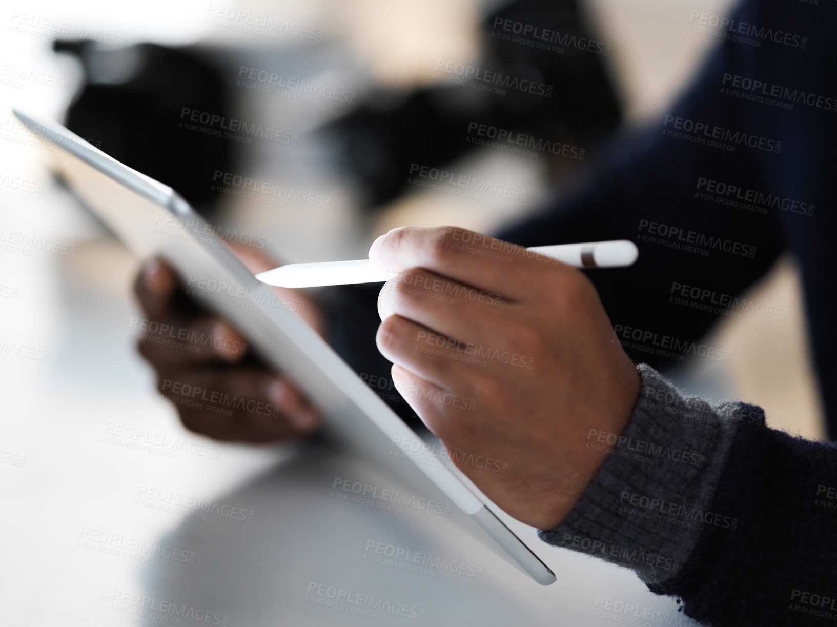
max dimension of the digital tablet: 23.2 centimetres.
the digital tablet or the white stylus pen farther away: The white stylus pen.
